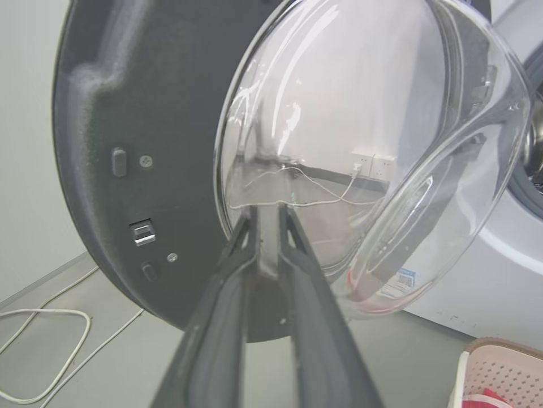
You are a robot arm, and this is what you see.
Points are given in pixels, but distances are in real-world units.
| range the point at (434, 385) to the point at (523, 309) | 21.8cm |
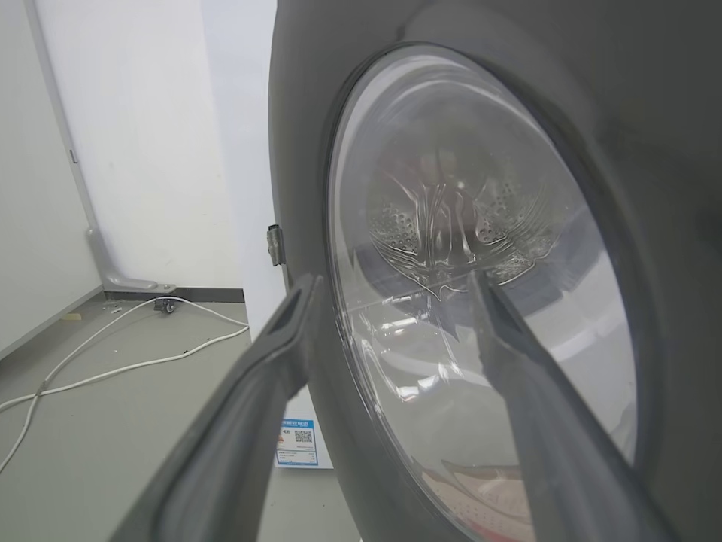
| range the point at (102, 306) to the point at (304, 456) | 93.3cm |
